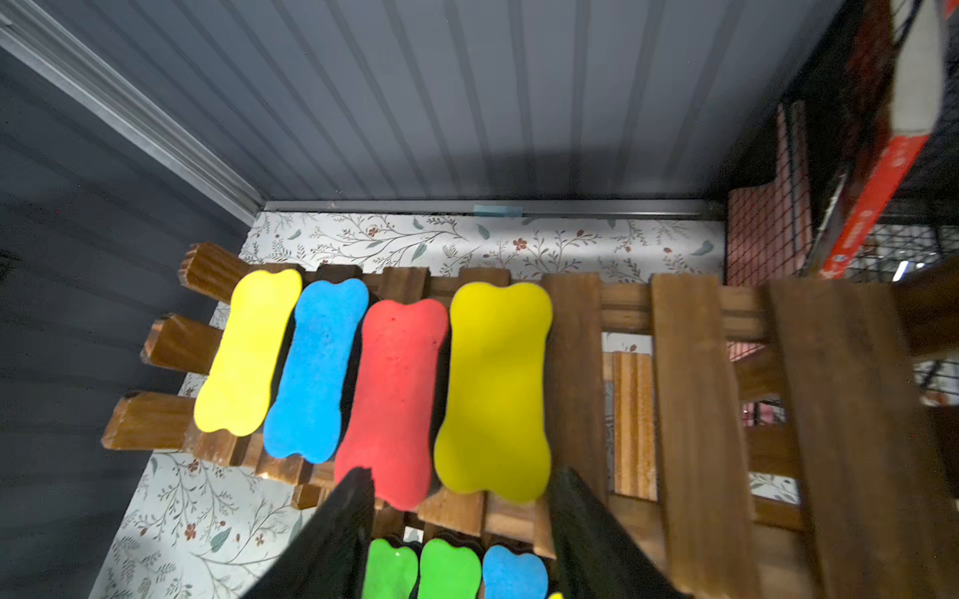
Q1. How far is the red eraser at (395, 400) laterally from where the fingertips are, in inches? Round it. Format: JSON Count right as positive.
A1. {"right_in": -1}

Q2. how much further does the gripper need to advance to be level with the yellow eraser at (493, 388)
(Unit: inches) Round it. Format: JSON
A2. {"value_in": 1}

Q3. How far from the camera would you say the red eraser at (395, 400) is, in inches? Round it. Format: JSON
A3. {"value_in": 5}

